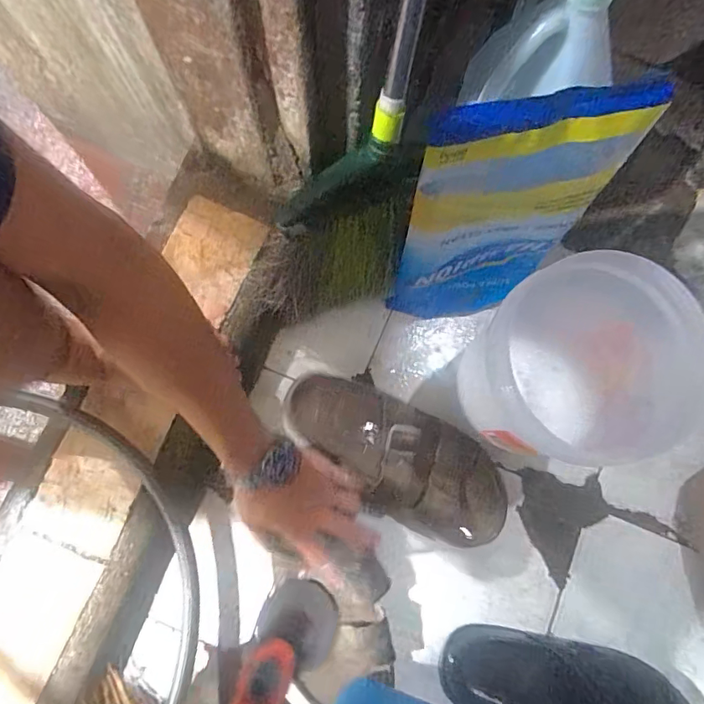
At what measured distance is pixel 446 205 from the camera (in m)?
0.42

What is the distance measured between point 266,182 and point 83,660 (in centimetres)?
53.6

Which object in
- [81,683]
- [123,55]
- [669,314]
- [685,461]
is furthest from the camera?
[123,55]

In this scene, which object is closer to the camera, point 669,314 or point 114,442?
point 669,314

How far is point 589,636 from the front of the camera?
51.4 cm

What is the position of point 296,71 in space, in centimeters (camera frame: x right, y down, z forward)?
(-4.5, -22.4, 40.4)

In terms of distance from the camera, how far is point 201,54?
411 millimetres

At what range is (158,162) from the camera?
104.1 cm

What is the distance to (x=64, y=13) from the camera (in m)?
0.74

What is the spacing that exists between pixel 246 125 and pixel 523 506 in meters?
0.50

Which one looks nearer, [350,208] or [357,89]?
[357,89]

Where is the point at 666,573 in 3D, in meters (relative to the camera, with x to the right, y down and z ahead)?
(0.354, 0.251, 0.536)

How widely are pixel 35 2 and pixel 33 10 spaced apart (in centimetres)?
2.3

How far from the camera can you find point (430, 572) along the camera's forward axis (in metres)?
0.53

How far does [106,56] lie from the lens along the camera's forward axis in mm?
792

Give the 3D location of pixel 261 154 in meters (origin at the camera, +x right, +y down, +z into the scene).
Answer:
(-0.095, -0.203, 0.519)

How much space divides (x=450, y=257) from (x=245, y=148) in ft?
0.79

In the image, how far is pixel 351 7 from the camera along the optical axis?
35.8 centimetres

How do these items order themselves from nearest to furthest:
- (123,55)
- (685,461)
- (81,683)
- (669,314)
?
(669,314)
(81,683)
(685,461)
(123,55)

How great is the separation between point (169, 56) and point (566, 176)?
13.77 inches

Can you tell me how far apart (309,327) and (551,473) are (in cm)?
32.9

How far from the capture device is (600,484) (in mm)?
550
